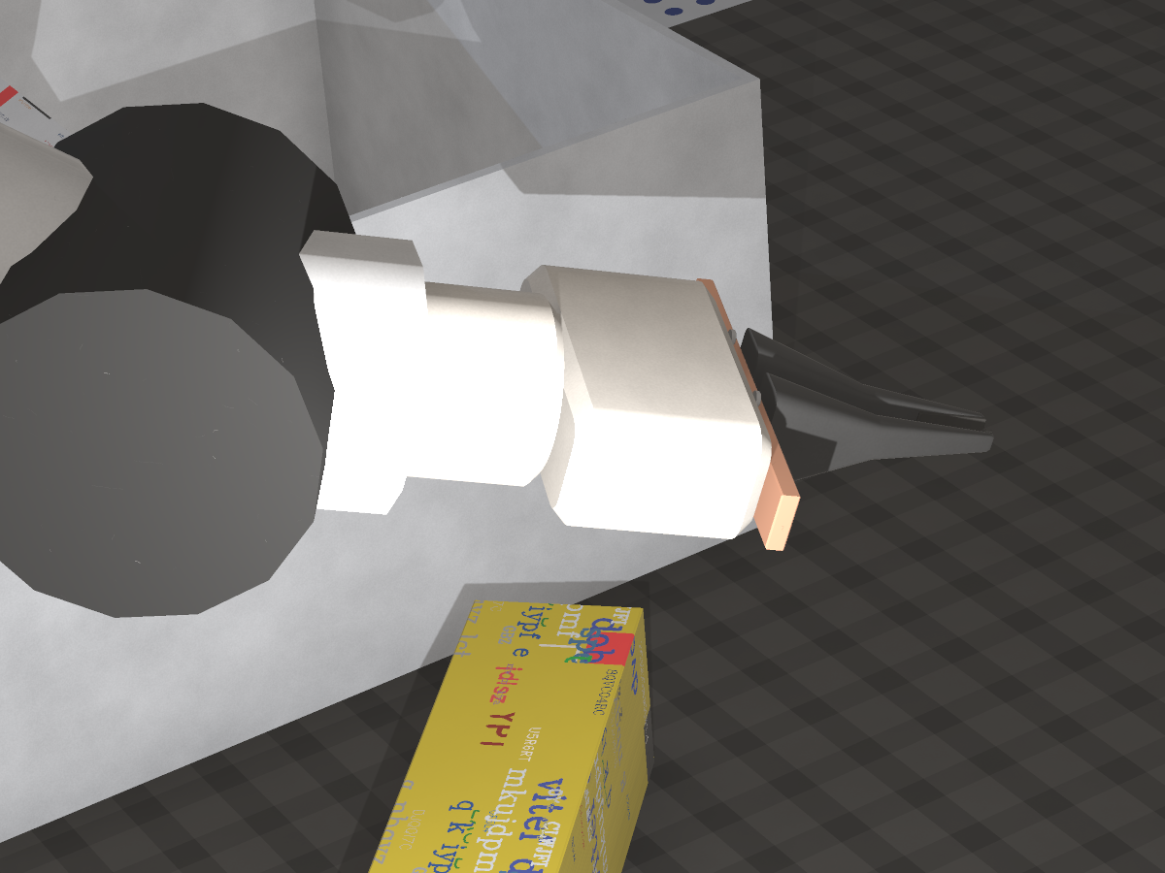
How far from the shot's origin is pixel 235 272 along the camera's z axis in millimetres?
1046

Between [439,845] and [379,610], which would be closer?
[439,845]

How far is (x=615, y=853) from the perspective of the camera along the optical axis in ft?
4.837

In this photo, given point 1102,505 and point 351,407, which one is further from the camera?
point 1102,505

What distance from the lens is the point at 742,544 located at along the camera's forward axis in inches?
66.60

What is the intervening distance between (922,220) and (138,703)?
585 millimetres

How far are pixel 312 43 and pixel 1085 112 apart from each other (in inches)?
16.83

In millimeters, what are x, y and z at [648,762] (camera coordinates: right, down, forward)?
(27, 134, 1536)

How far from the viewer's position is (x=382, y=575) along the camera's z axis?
5.222 ft

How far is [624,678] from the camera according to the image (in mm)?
1479

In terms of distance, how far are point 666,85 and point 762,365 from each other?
52.7 centimetres

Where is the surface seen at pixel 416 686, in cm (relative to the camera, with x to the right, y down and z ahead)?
(-7.1, 10.7, 161.2)

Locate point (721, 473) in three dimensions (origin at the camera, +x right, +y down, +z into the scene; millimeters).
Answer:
(41, 11, 1101)

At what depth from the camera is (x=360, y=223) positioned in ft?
4.959

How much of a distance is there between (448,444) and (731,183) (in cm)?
53.4

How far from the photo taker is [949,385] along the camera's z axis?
5.911 feet

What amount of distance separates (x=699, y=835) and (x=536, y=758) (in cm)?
10.9

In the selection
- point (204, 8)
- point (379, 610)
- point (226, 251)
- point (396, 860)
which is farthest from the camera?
point (204, 8)

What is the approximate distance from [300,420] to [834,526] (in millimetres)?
689

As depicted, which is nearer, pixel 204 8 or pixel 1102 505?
pixel 1102 505

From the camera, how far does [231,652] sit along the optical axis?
61.52 inches

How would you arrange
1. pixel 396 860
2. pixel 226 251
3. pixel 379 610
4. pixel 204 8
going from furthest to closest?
pixel 204 8 → pixel 379 610 → pixel 396 860 → pixel 226 251

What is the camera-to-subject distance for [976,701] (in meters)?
1.573
